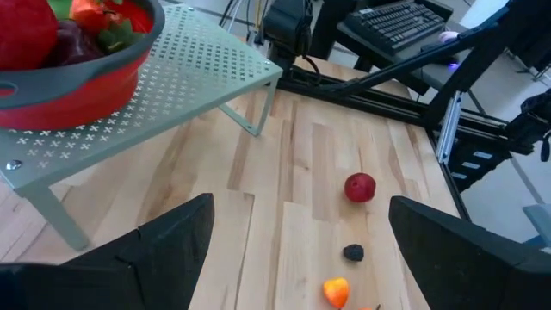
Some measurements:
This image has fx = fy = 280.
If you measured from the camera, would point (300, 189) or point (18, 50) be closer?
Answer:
From the camera's viewpoint, the closer of point (300, 189) and point (18, 50) is point (18, 50).
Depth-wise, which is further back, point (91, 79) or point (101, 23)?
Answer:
For point (91, 79) versus point (101, 23), the deeper object is point (101, 23).
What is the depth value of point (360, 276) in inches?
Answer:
Point (360, 276) sits 14.4 inches from the camera.
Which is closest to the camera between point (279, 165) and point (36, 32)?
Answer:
Comparing how far point (279, 165) and point (36, 32) are from the camera, the nearer is point (36, 32).
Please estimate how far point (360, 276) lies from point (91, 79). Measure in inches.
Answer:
From point (360, 276) to point (91, 79) it is 14.2 inches.
